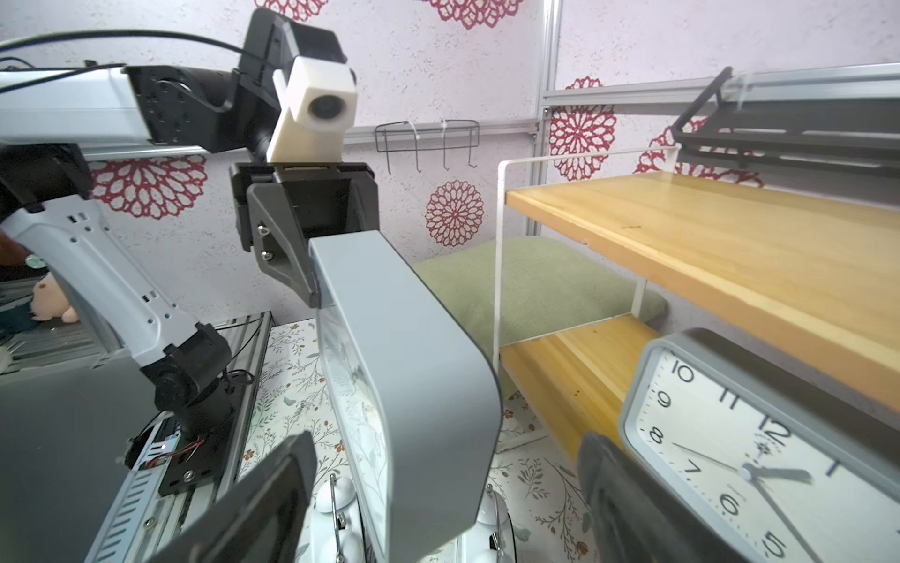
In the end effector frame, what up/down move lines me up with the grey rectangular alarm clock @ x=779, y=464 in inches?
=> down 3.0 inches
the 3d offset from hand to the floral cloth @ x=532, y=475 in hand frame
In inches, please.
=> right 4.3 inches / down 12.2 inches / forward 7.7 inches
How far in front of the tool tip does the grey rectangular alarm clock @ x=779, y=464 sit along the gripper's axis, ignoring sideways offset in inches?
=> about 2.0 inches
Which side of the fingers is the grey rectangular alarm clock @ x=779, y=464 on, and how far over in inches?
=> right 7.2 inches
